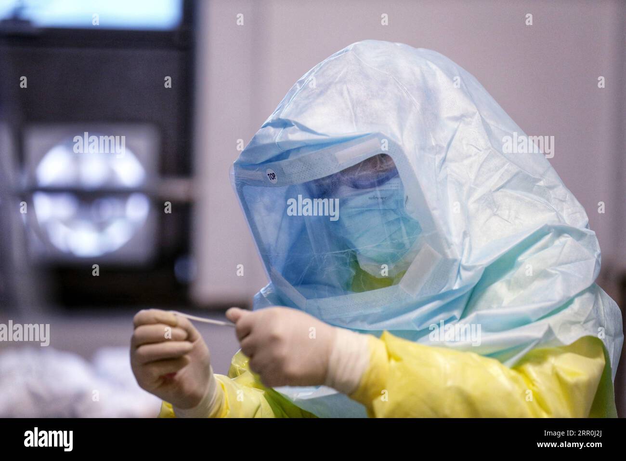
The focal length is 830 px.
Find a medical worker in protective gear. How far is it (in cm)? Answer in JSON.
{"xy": [402, 263], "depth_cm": 109.7}
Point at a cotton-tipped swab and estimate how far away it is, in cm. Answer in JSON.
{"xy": [204, 319], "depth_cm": 97.3}
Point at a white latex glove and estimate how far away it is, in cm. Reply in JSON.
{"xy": [300, 348], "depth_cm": 91.8}
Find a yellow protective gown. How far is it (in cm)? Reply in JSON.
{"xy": [447, 385], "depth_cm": 91.4}
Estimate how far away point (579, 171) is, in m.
1.43
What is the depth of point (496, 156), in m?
1.06
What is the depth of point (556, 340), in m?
0.96
